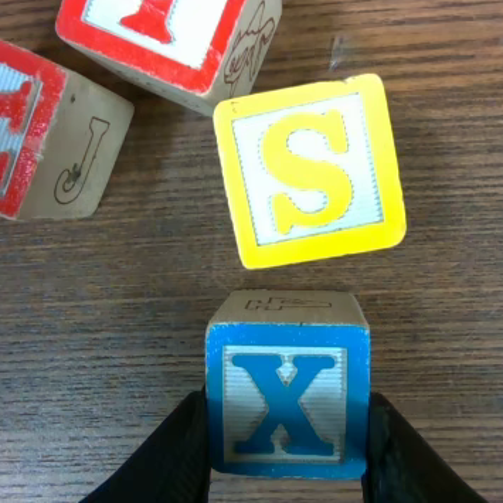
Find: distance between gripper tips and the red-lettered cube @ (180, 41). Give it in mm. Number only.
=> 74
